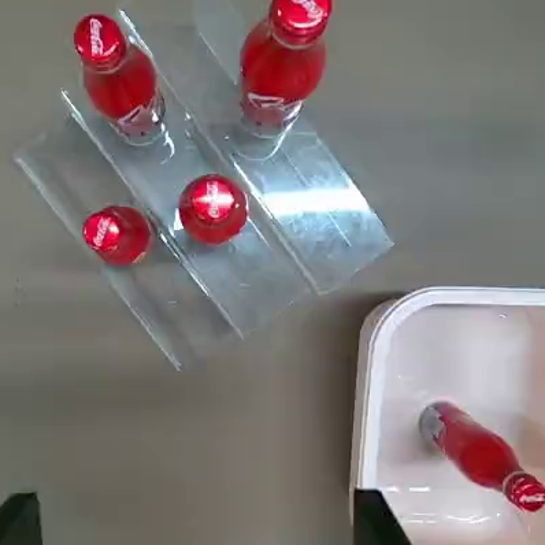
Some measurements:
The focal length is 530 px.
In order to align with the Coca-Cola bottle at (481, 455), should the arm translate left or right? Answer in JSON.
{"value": "right"}

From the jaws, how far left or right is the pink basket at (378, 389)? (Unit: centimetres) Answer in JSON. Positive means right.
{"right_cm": 13.7}

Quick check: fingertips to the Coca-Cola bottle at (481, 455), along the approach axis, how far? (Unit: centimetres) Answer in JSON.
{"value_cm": 32.7}

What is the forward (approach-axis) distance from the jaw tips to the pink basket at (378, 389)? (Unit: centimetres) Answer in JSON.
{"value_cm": 30.4}

